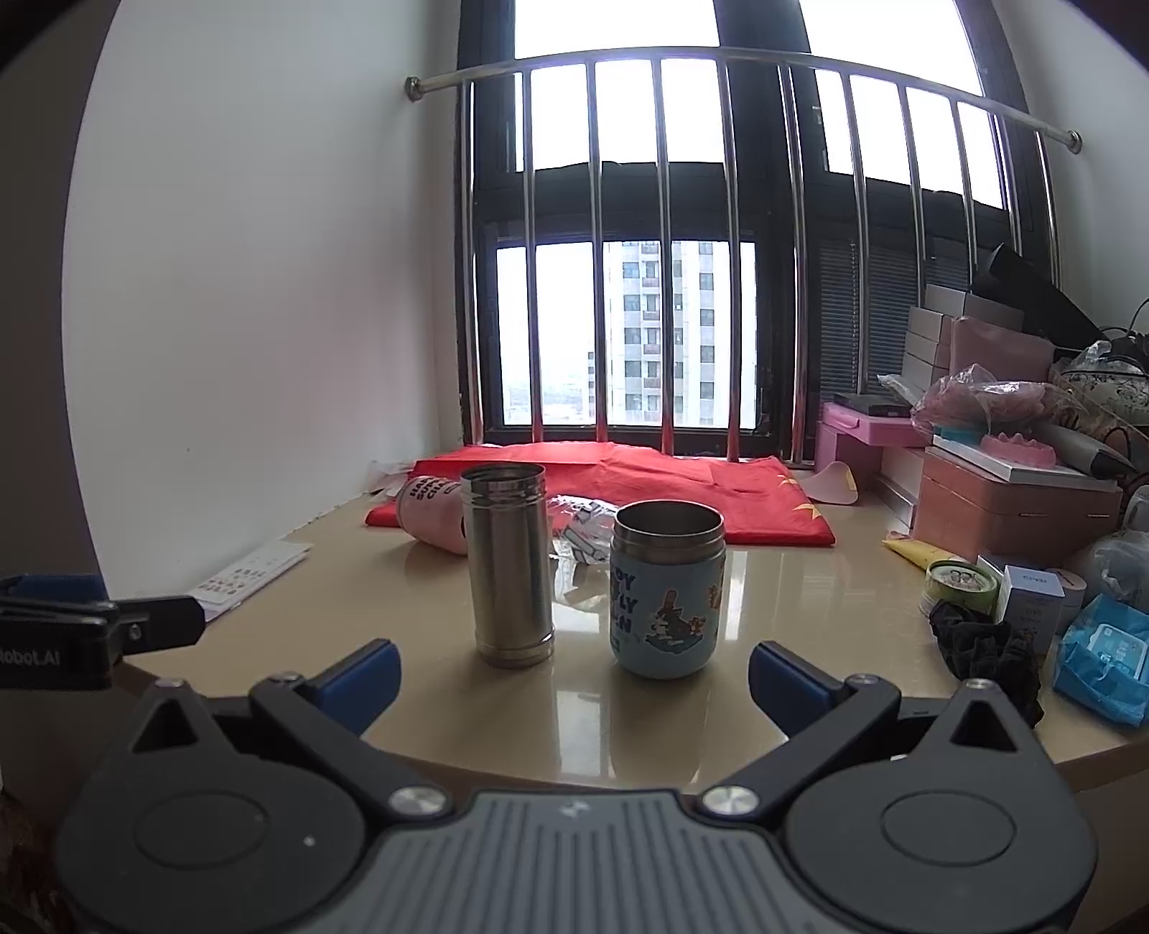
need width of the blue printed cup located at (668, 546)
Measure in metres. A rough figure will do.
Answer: 0.08 meters.
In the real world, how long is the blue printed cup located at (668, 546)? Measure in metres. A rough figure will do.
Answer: 0.13 meters.
